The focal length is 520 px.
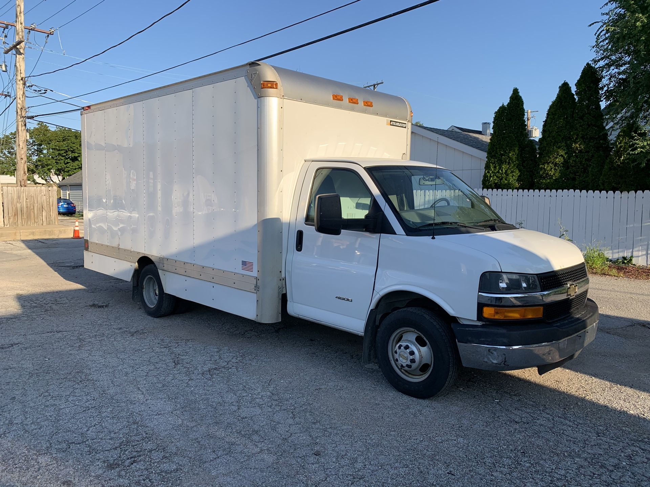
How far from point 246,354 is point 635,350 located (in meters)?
4.59

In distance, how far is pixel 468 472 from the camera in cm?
348

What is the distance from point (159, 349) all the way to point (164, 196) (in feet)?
6.74

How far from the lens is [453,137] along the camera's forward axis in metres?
20.3

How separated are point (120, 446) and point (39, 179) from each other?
69.0 m

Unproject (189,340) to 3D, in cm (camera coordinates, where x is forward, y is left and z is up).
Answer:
(652, 169, -121)

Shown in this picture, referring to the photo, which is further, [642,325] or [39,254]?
[39,254]

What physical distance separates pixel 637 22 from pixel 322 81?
382 inches

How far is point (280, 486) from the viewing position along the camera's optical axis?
331 cm

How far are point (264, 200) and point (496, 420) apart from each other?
3.04 m

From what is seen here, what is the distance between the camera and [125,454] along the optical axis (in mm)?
3678

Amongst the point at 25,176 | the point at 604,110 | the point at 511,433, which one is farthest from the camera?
the point at 25,176

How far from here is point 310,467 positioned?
3.53 metres

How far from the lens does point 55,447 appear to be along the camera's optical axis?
149 inches

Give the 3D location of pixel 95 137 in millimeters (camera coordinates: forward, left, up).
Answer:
(8453, 3710, 1719)

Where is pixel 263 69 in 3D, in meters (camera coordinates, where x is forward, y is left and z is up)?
(5.39, 0.63, 1.80)

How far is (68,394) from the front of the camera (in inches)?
186

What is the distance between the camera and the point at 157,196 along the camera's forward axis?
7.11 meters

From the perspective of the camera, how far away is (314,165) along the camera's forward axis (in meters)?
5.55

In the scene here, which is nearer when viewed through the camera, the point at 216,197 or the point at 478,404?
the point at 478,404

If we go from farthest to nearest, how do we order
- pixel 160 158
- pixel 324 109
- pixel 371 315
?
pixel 160 158 > pixel 324 109 > pixel 371 315

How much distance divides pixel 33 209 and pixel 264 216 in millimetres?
20958

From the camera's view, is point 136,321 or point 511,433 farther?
point 136,321
